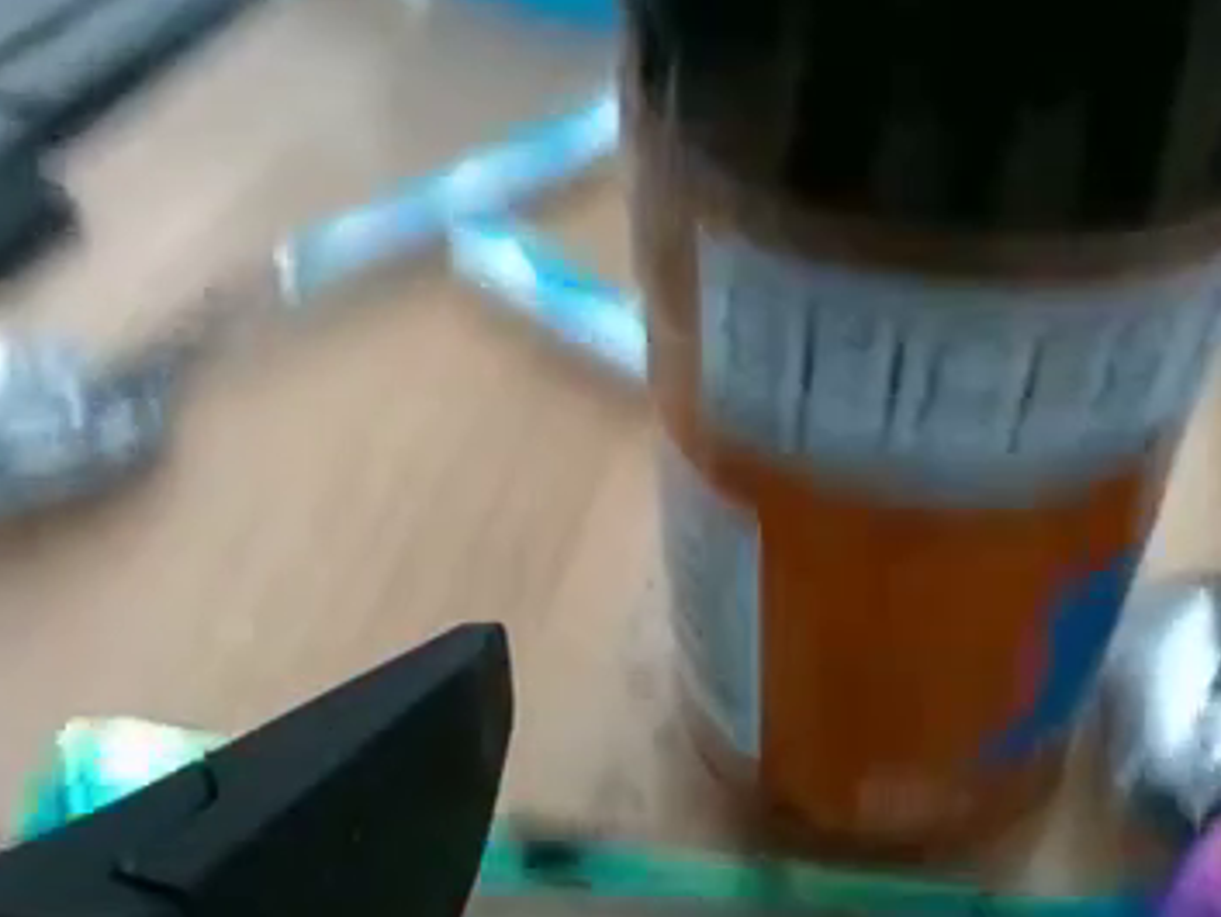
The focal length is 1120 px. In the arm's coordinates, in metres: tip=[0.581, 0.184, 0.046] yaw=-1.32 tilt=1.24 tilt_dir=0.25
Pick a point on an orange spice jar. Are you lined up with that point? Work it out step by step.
Orange spice jar: pixel (984, 365)
Spot straight below the gripper: (858, 809)
Offset right in the image ≈ 0.003 m
Offset up in the image ≈ -0.019 m (measured parallel to the ground, though from here the point appears above the landing spot)
Image right, in the arm's axes = (cos(yaw), sin(yaw)) = (cos(-1.32), sin(-1.32)) = (0.248, -0.969)
Image up, in the arm's axes = (-sin(yaw), cos(yaw)) = (0.969, 0.248)
Move = offset right × image right + offset up × image up = 0.003 × (0.248, -0.969) + (-0.019) × (0.969, 0.248) = (-0.018, -0.008) m
New position = tip + move = (0.581, 0.184) + (-0.018, -0.008) = (0.563, 0.176) m
Length of the move = √((-0.018)² + (-0.008)²) = 0.01970 m
Lined up (within 0.02 m)? 0.01970 < 0.02, so yes
